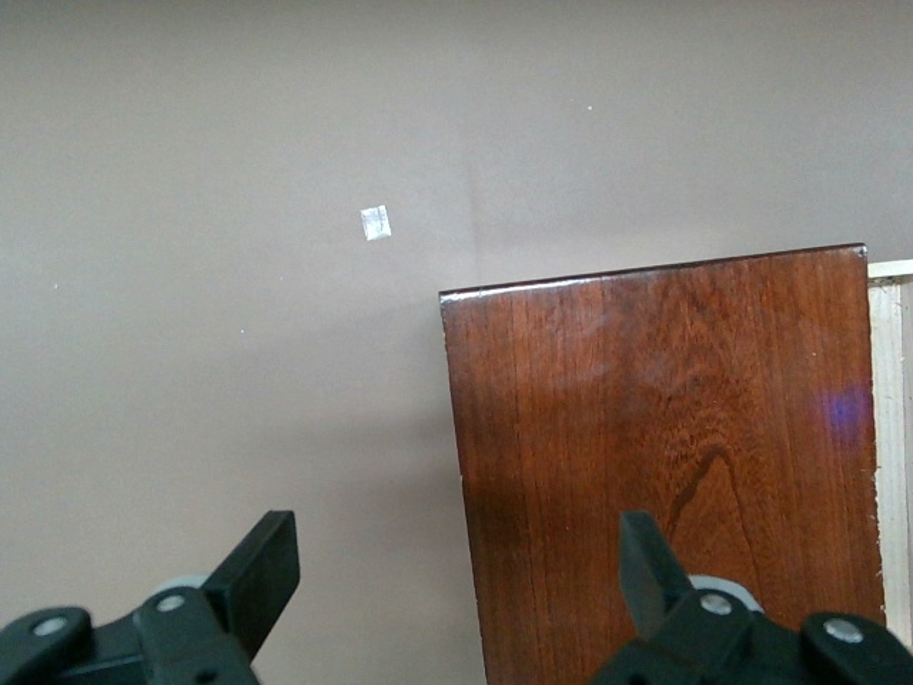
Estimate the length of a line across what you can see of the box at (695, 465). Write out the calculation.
Real size ≈ 25.5 cm
Endpoints: (463, 493), (874, 445)
Size in pixels = √((874 − 463)² + (493 − 445)²) = 414 px
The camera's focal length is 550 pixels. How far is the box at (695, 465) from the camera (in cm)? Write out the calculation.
Distance = focal length × real size / size in pixels = 550 × 25.5 / 414 = 33.9 cm
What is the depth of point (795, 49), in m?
0.527
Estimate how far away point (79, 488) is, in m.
0.557
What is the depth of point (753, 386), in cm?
33.4
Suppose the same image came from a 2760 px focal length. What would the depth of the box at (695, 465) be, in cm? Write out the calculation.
Distance = focal length × real size / size in pixels = 2760 × 25.5 / 414 = 170.0 cm
